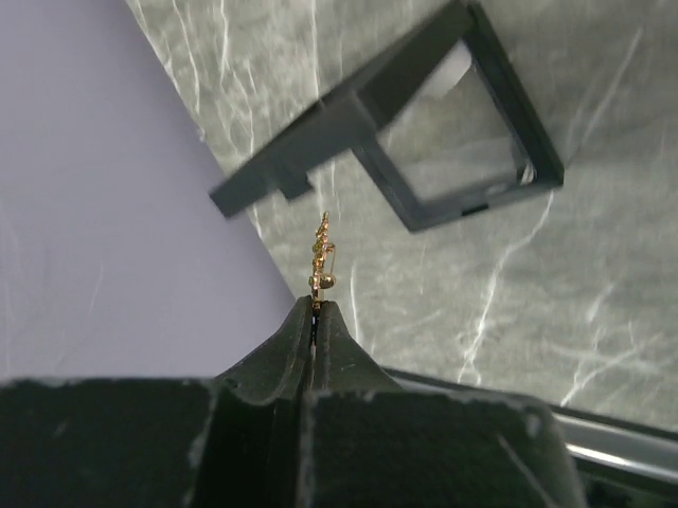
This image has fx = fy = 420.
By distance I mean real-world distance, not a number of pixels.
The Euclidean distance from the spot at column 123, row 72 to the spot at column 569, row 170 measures 22.7 cm.
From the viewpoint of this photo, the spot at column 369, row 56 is 15.7 cm away.
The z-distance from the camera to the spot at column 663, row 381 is 19.4 cm.
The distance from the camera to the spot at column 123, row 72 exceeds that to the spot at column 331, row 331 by 12.0 cm.
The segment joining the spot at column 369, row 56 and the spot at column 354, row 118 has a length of 9.0 cm.
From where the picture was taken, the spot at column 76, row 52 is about 20.8 cm away.
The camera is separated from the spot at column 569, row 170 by 15.0 cm.
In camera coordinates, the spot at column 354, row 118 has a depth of 8.3 cm.
